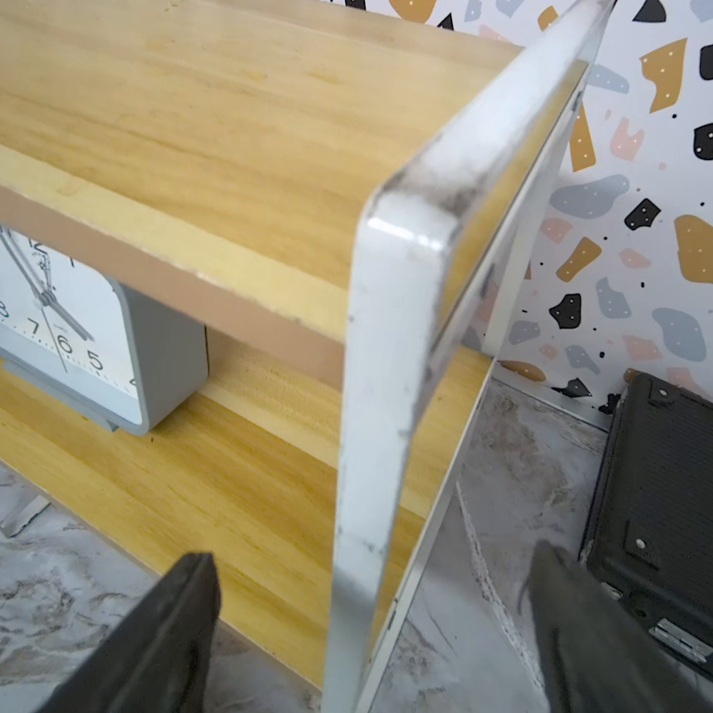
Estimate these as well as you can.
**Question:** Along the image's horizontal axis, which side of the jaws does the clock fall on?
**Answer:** left

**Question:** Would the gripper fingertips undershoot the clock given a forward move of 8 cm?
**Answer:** yes

